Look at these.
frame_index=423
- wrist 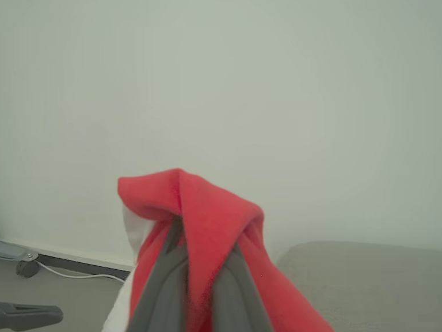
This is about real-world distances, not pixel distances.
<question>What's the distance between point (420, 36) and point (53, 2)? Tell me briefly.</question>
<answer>Just about 28.0 inches.</answer>
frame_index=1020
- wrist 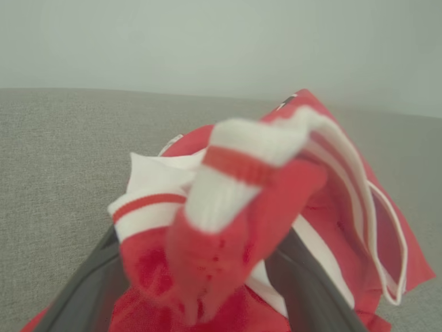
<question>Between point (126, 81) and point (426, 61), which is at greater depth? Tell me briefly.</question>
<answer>Farther: point (426, 61)</answer>
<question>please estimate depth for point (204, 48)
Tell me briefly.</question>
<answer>Its depth is about 18.7 inches.</answer>
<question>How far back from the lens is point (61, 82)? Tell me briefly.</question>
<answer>Somewhere near 16.8 inches.</answer>
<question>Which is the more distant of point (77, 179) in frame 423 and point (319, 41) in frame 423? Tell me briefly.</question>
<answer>That would be point (77, 179) in frame 423.</answer>
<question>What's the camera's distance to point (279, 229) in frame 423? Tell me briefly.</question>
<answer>Somewhere near 27.6 inches.</answer>
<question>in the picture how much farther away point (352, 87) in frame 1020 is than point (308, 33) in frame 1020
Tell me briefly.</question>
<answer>Close to 5.0 inches.</answer>
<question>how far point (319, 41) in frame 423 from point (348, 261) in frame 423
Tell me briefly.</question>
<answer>Estimated: 14.9 inches.</answer>
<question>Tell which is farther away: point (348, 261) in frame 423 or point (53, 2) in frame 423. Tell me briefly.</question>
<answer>That would be point (53, 2) in frame 423.</answer>
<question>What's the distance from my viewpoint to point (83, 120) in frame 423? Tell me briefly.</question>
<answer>Depth: 26.2 inches.</answer>
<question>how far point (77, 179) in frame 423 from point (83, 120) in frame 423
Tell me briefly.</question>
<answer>It comes to 6.9 inches.</answer>
